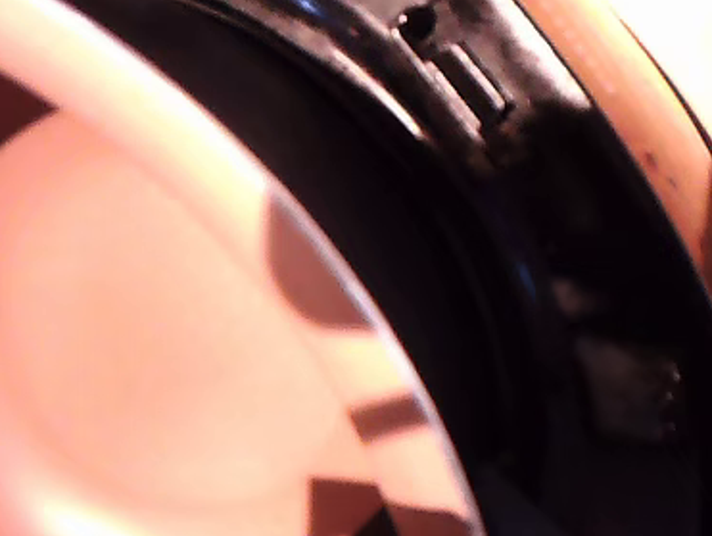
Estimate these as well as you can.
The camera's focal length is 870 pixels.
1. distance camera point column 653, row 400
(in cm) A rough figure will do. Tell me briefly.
14 cm, roughly.
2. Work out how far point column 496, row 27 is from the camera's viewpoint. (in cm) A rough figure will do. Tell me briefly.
I'd say 13 cm.
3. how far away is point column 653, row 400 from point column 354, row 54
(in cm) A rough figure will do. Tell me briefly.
roughly 7 cm
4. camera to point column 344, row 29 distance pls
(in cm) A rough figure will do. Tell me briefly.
It's 14 cm away.
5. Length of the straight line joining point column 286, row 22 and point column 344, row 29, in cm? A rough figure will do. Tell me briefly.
Approximately 1 cm.
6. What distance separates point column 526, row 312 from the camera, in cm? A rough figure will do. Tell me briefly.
It's about 14 cm away.
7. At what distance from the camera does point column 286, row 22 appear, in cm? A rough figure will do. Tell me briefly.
Estimated at 15 cm.
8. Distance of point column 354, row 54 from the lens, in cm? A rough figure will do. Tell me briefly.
Around 14 cm.
